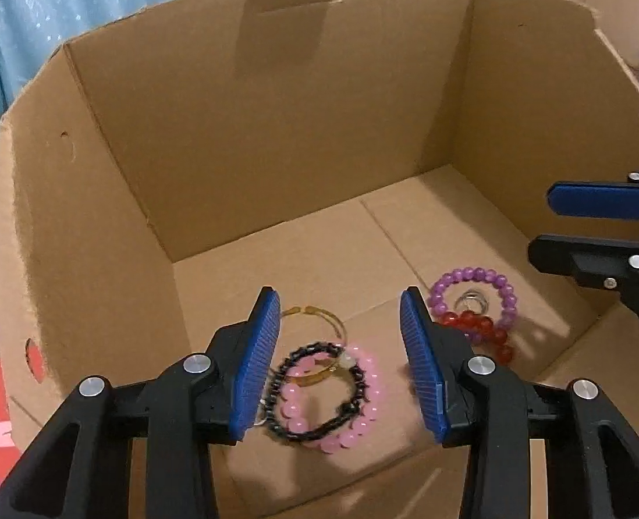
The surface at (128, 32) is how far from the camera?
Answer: Approx. 15.6cm.
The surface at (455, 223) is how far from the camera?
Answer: Approx. 31.0cm.
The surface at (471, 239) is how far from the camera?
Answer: Approx. 29.7cm.
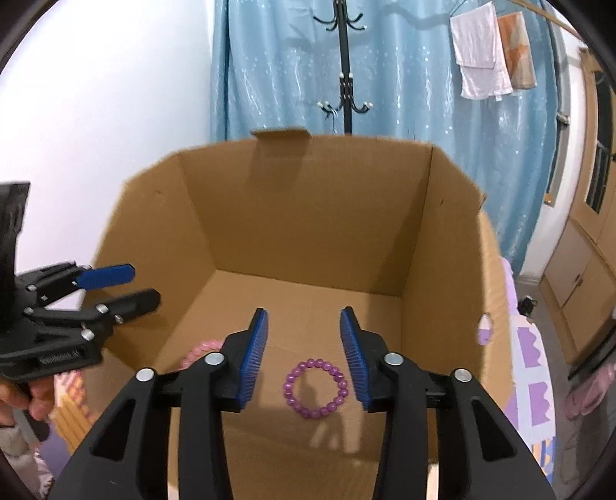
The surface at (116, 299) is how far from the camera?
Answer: Approx. 12.4cm.
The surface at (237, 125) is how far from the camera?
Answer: Approx. 108.6cm.
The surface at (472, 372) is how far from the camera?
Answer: Approx. 8.0cm.
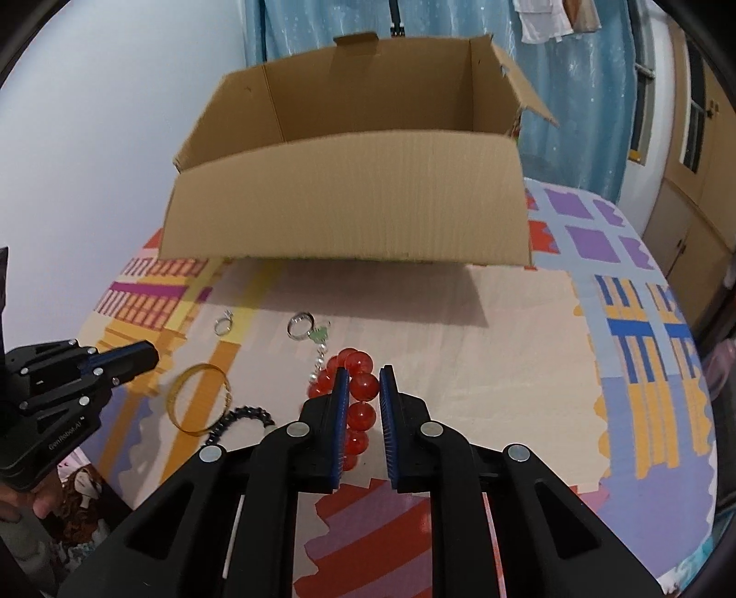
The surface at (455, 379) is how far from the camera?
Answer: Approx. 17.5cm.
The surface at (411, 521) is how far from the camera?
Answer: Approx. 12.2cm.
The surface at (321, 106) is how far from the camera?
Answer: Approx. 34.3cm.
